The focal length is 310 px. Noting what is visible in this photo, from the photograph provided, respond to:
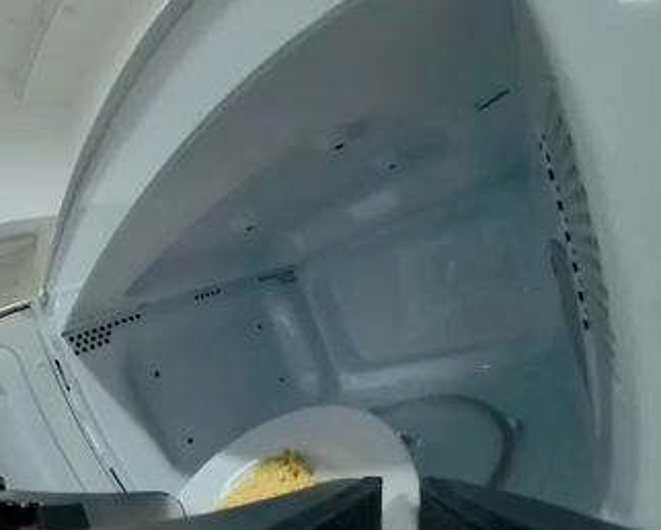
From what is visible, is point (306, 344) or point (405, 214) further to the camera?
point (306, 344)

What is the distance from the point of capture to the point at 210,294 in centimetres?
30.9

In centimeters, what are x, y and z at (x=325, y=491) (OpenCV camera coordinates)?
(-0.5, 7.1, 8.3)

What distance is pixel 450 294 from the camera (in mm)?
314

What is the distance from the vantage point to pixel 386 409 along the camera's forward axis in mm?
290

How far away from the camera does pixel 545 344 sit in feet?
0.825

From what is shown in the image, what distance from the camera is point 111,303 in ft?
0.615

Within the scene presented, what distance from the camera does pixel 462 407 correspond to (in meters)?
0.232

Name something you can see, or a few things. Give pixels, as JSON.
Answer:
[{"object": "glass turntable", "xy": [454, 420]}]

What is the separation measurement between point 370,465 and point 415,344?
0.818 ft

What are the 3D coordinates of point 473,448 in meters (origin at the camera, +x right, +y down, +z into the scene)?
(0.096, 0.127, 0.174)

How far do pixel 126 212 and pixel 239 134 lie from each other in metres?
0.049

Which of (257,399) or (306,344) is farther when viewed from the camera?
(306,344)

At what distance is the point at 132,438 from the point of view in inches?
7.94

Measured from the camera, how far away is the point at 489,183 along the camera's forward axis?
0.249m

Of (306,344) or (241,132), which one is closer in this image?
(241,132)

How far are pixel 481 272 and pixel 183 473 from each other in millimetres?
334

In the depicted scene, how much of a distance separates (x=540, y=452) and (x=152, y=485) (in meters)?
0.286
